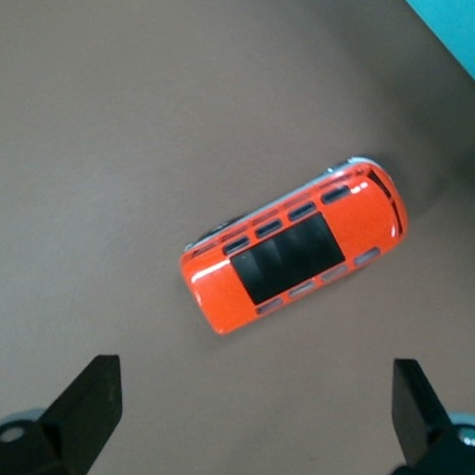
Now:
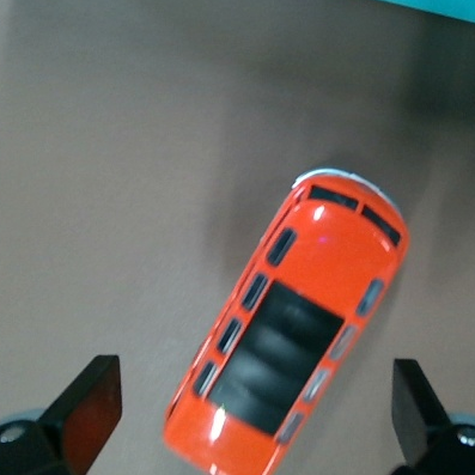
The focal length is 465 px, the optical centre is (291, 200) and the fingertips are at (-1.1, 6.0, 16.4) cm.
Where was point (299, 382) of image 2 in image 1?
[295, 281]
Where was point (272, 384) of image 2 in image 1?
[277, 273]
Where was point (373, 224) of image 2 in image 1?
[394, 214]
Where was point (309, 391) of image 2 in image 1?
[295, 290]
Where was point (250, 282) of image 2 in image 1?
[302, 204]
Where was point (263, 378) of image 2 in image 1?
[275, 266]
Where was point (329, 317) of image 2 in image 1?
[337, 253]
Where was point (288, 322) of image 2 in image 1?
[312, 241]
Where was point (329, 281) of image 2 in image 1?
[350, 232]
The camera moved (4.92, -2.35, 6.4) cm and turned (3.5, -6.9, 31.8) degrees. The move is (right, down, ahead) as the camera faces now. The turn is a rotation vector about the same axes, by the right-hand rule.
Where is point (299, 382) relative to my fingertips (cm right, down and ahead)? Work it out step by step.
Match in image 1: (295, 281)
Lens distortion: small
Corrected for the turn = (295, 281) rotated by (-3.5, 6.9, -31.8) degrees = (400, 280)
Shift in y = 280 - 382 = -102 px
Pixels from centre = 280 - 200 = 80 px
Depth = (focal length × move down - pixels from centre × move ahead) / shift = (465 × (-2.35) - 80 × 6.4) / (-102) = (-1092.75 - 512) / (-102) = -1604.75 / (-102) = 15.7 cm
Right of the camera = (x - centre x) × depth / focal length = (299 - 291) × 15.7 / 465 = 0.3 cm
Down from the camera = (y - centre y) × depth / focal length = (382 - 200) × 15.7 / 465 = 6.1 cm
From the fingertips = (right, down, depth) - fingertips = (0.3, 6.1, 15.7) - (-1.1, 6.0, 16.4) = (1.4, 0.1, -0.7) cm
Would closing now pinch that exact spot? yes
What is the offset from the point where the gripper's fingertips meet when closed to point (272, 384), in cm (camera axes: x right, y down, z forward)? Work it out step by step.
Match in image 1: (277, 273)
Lens distortion: small
Corrected for the turn = (277, 273) rotated by (-3.5, 6.9, -31.8) degrees = (380, 283)
Shift in x = 380 - 272 = 108 px
Pixels from centre = 380 - 291 = 89 px
Depth = (focal length × move right - pixels from centre × move ahead) / shift = (465 × 4.92 - 89 × 6.4) / 108 = (2287.8 - 569.6) / 108 = 1718.2 / 108 = 15.9 cm
Right of the camera = (x - centre x) × depth / focal length = (272 - 291) × 15.9 / 465 = -0.6 cm
Down from the camera = (y - centre y) × depth / focal length = (384 - 200) × 15.9 / 465 = 6.3 cm
From the fingertips = (right, down, depth) - fingertips = (-0.6, 6.3, 15.9) - (-1.1, 6.0, 16.4) = (0.5, 0.3, -0.5) cm
Would closing now pinch that exact spot? yes
